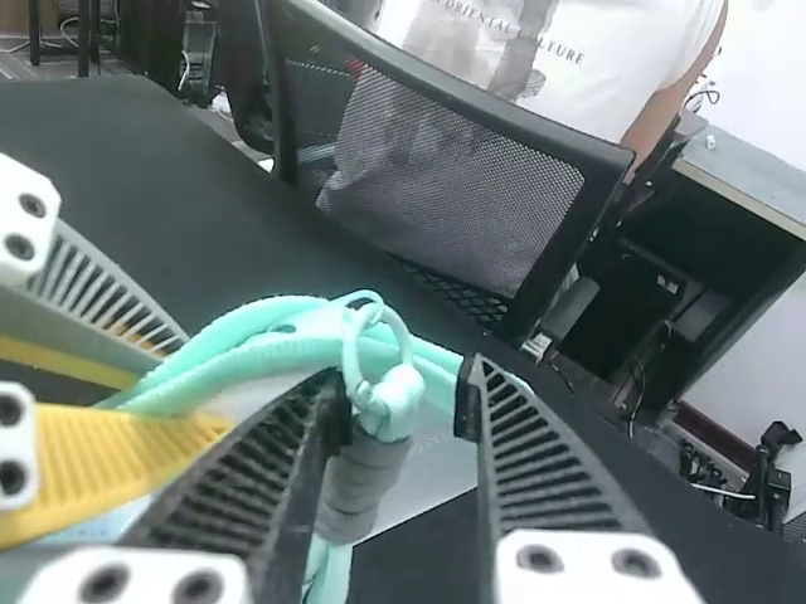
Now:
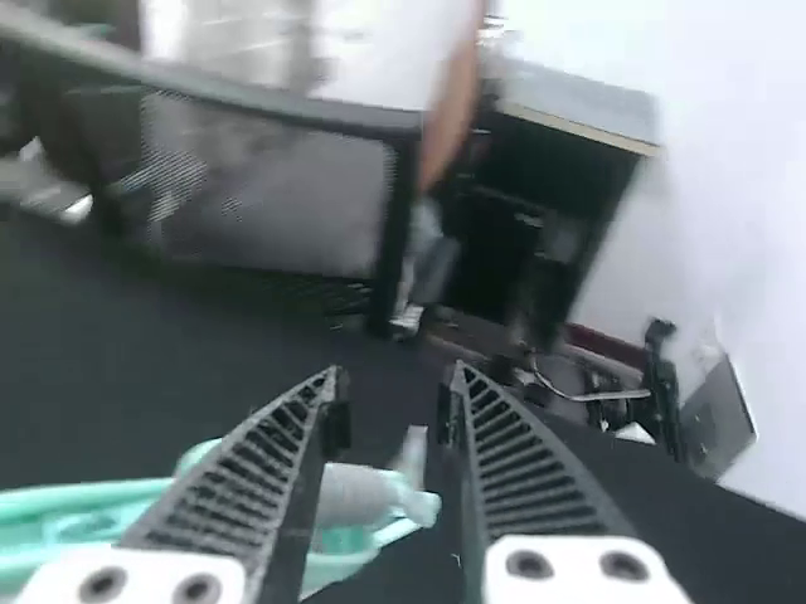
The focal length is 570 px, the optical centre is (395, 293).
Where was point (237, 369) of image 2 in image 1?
hidden
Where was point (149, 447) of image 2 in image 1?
hidden
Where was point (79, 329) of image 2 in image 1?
[255, 267]
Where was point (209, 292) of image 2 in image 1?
[368, 266]
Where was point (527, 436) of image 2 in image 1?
on the gripper
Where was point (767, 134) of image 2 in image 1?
out of view
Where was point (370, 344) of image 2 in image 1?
[507, 355]
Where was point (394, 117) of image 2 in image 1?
[592, 144]
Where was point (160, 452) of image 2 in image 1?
hidden
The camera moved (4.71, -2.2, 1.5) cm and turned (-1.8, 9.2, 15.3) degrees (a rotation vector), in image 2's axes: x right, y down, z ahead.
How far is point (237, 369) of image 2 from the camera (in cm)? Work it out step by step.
Match in image 1: hidden, so can't triangulate
Depth by eye: about 44.3 cm
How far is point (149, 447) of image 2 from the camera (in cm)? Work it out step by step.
Match in image 1: hidden, so can't triangulate
Depth by eye: about 37.5 cm
